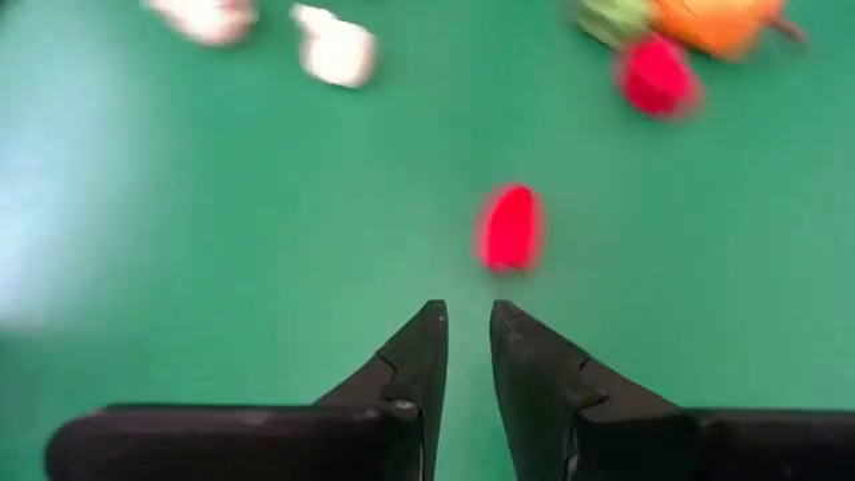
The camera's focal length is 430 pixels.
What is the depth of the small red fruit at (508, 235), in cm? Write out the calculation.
Actual size ≈ 3.6 cm
Edge pixels: (508, 185), (508, 271)
Apparent size = 271 − 185 = 86 px
Distance = focal length × actual size / apparent size = 430 × 3.6 / 86 = 18.0 cm
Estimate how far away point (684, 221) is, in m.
0.18
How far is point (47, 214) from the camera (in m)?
0.25
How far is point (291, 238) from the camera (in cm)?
21.3
